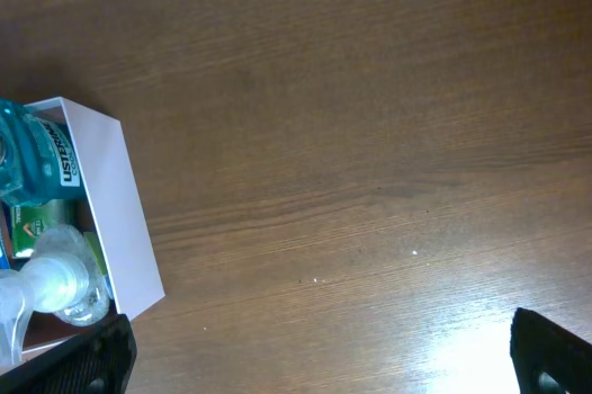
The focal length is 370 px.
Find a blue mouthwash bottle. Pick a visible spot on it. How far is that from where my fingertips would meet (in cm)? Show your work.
Where the fingertips would meet: pixel (307, 335), depth ~ 9.5 cm
Blue mouthwash bottle: pixel (12, 151), depth ~ 24.5 cm
Ahead = object depth - fingertip depth = 24.5 - 9.5 = 15.0 cm
Right of the fingertips ~ -20.0 cm
Down from the fingertips ~ -6.9 cm
Total distance = sqrt(ahead**2 + right**2 + down**2) = sqrt(15.0**2 + (-20.0)**2 + (-6.9)**2) = 25.9 cm
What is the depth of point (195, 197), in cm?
38.2
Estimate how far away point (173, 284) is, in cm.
38.4
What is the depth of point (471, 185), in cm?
38.7
